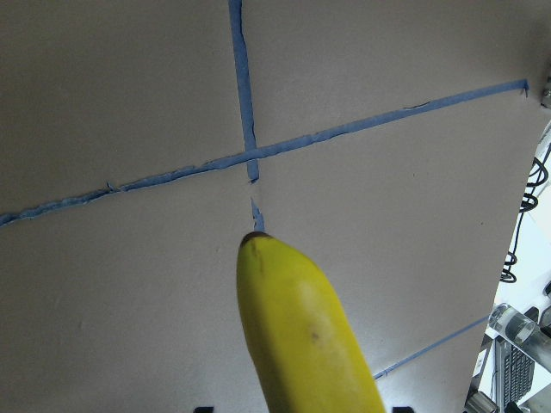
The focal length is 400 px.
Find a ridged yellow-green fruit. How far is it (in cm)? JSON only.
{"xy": [312, 370], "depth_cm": 14.4}
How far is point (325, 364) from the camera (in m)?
0.15
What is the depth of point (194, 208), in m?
0.33
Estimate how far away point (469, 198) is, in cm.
49.9
